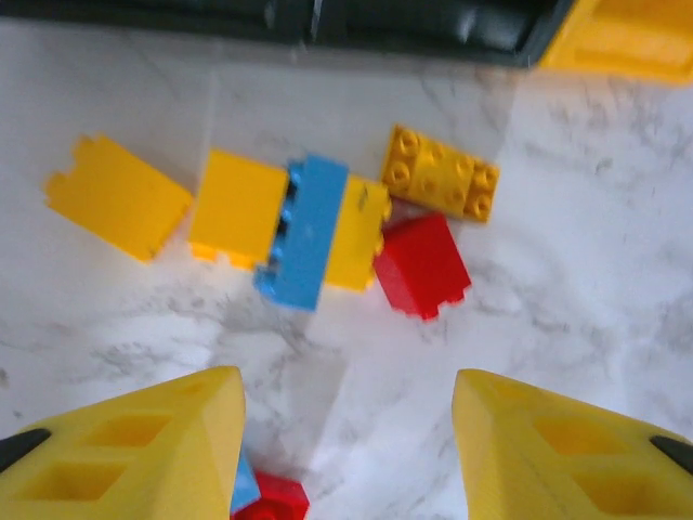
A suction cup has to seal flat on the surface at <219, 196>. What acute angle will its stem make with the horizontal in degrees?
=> About 89°
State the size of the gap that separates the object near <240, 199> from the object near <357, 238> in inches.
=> About 0.9 inches
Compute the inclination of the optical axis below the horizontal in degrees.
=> About 71°
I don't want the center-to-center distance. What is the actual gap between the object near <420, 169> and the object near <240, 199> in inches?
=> About 1.9 inches
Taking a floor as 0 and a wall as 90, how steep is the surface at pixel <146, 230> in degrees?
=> About 1°
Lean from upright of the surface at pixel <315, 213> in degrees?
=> About 89°
